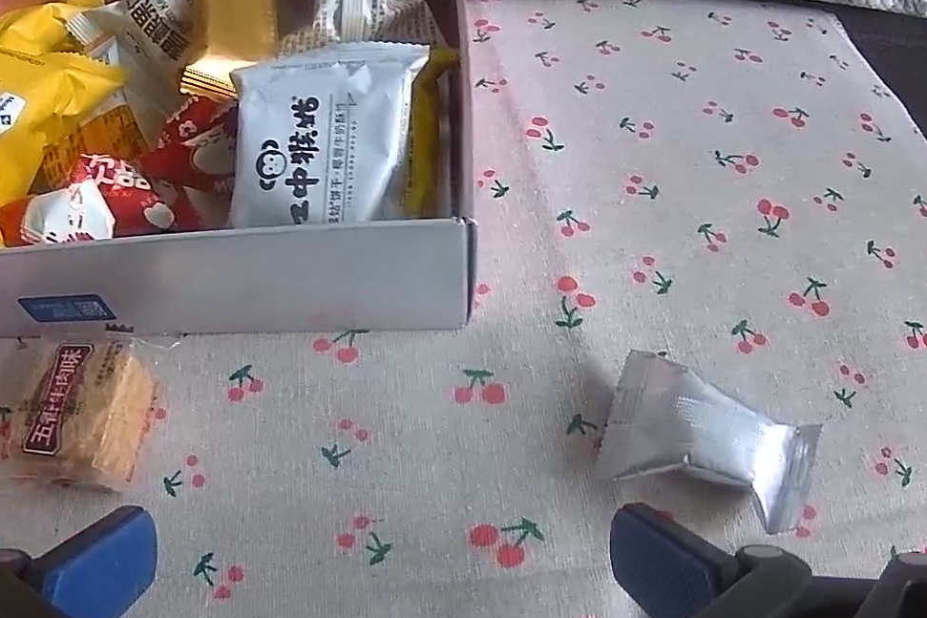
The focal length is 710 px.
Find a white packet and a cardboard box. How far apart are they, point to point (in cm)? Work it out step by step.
White packet: at (322, 117), depth ≈ 20.0 cm
Cardboard box: at (396, 272), depth ≈ 18.9 cm
Gap across the image ≈ 5.1 cm
Depth gap = 20.0 - 18.9 = 1.1 cm
Distance = √(gap across the image² + depth gap²) = √(5.1² + 1.1²) = 5.2 cm
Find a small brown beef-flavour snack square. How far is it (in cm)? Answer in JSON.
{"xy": [83, 415], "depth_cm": 18.1}
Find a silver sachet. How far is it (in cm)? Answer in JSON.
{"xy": [672, 419], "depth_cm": 16.7}
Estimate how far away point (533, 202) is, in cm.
23.2
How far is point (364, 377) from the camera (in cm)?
20.2
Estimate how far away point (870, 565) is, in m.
0.15
